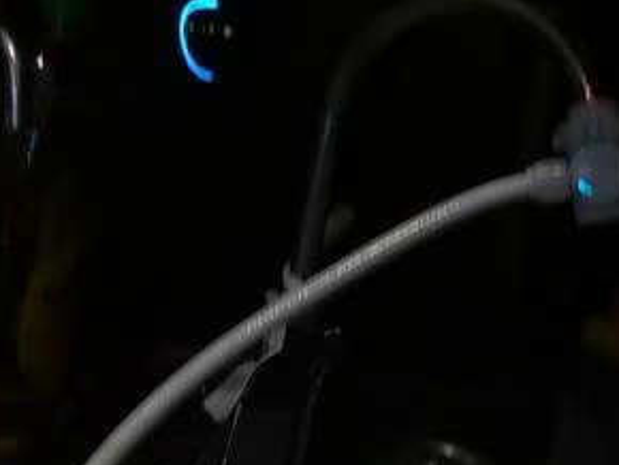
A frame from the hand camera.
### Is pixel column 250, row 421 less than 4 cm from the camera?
Nope.

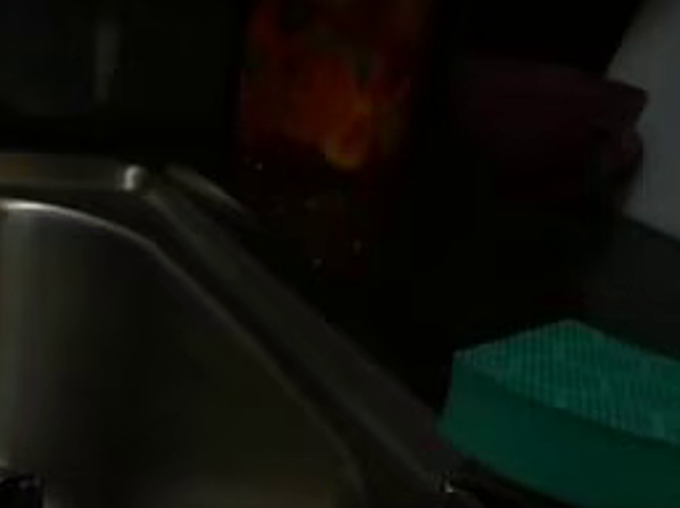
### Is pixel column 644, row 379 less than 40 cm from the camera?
Yep.

